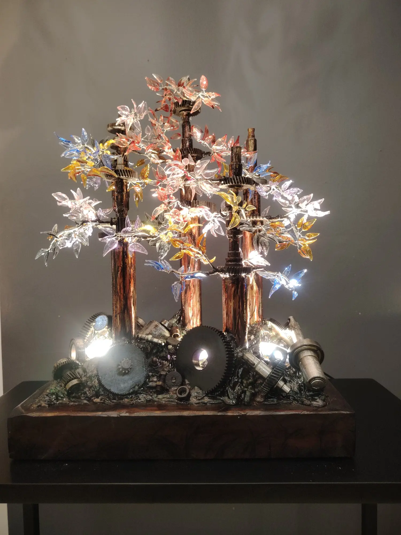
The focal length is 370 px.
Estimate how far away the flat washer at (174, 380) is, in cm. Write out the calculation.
Edge pixels: (173, 370), (173, 388)
True size ≈ 3.9 cm
Size in the image = 388 - 370 = 18 px
Distance = focal length · true size / size in the image = 370 · 3.9 / 18 = 80.2 cm
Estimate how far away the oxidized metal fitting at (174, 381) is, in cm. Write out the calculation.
Edge pixels: (173, 370), (173, 388)
True size ≈ 3.9 cm
Size in the image = 388 - 370 = 18 px
Distance = focal length · true size / size in the image = 370 · 3.9 / 18 = 80.2 cm
